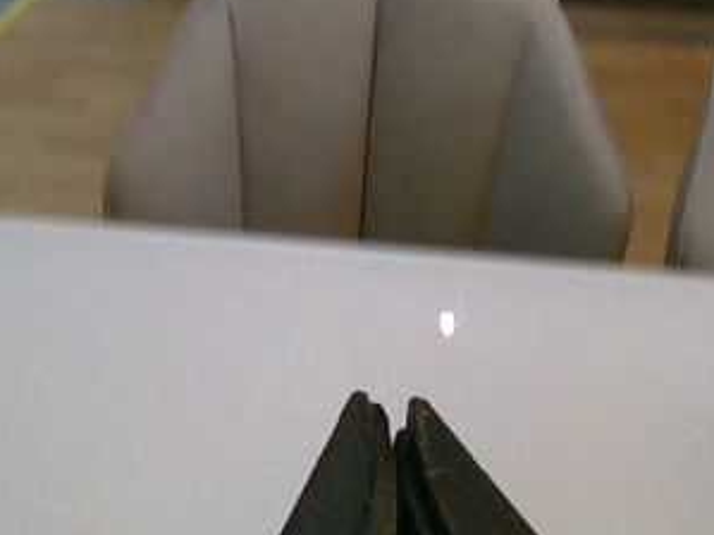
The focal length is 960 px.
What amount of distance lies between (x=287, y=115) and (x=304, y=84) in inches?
1.35

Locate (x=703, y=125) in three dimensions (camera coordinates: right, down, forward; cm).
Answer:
(31.1, -12.8, 87.1)

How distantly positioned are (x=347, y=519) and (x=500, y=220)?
0.853 meters

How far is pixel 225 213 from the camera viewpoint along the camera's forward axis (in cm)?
92.9

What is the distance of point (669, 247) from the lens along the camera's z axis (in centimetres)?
87.1

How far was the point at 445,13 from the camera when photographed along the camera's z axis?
0.892 meters

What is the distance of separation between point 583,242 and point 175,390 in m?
0.402

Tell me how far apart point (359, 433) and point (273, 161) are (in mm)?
856

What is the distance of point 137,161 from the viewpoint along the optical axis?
84.7cm

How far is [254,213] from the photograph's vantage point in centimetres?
95.2

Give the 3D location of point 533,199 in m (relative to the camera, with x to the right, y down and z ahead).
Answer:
(0.161, -0.063, 0.884)

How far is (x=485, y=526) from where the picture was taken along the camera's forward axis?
7.9 centimetres

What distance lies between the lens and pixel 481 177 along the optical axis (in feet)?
3.027

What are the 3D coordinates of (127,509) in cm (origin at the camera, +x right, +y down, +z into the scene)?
(-13.1, 13.8, 54.2)

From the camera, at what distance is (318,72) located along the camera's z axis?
0.907 meters

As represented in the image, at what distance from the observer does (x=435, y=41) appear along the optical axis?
0.901 metres
